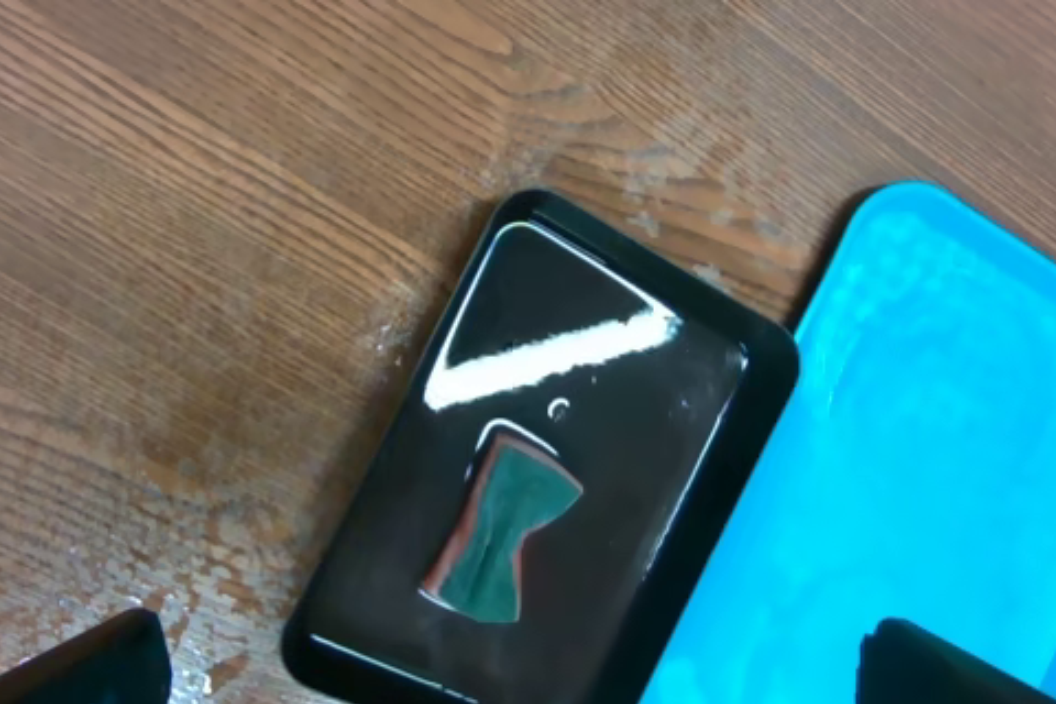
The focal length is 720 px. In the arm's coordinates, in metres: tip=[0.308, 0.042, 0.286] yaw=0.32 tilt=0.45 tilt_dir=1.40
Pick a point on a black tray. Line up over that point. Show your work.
Black tray: pixel (597, 359)
Going straight down, the gripper lands at: (390, 428)
Gap right in the image ≈ 0.114 m
Gap up in the image ≈ 0.037 m
Image right, in the arm's axes = (cos(yaw), sin(yaw)) = (cos(0.32), sin(0.32)) = (0.949, 0.315)
Image up, in the arm's axes = (-sin(yaw), cos(yaw)) = (-0.315, 0.949)
Move = gap right * image right + gap up * image up = 0.114 * (0.949, 0.315) + 0.037 * (-0.315, 0.949) = (0.097, 0.071) m
New position = tip + move = (0.308, 0.042) + (0.097, 0.071) = (0.405, 0.113) m
Length of the move = sqrt(0.097^2 + 0.071^2) = 0.120 m
Lined up to begin with (within 0.02 m)? 0.120 >= 0.02, so no
